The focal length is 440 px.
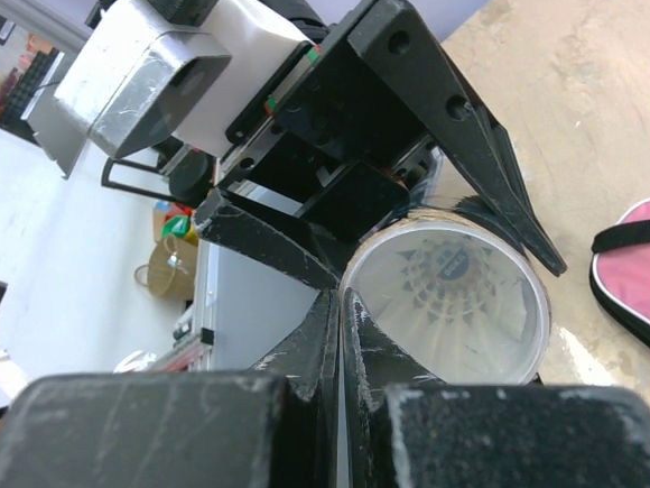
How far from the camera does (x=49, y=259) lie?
2.287 m

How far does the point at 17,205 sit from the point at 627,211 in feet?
8.807

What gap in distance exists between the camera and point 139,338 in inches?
94.34

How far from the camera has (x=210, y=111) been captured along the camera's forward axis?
7.22 inches

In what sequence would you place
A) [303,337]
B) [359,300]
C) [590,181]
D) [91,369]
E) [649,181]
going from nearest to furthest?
[303,337], [359,300], [649,181], [590,181], [91,369]

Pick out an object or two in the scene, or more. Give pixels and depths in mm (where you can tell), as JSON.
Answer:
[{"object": "clear cap", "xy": [461, 328]}, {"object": "feather shuttlecock", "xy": [455, 274], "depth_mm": 152}]

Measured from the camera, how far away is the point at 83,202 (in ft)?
8.470

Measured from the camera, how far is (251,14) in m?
0.163

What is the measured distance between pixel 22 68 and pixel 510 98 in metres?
2.840

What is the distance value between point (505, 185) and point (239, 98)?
11.2 cm

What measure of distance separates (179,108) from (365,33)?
71 millimetres

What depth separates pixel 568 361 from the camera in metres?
0.358

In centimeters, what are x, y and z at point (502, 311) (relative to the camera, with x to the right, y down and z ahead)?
(6.1, 2.3, 14.9)

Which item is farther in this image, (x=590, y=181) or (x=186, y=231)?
(x=186, y=231)

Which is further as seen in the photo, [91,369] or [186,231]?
[186,231]

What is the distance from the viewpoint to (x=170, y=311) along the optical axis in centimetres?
260.1

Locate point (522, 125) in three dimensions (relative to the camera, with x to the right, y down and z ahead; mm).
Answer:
(225, -135, 488)

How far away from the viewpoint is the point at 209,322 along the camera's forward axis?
2.731 feet
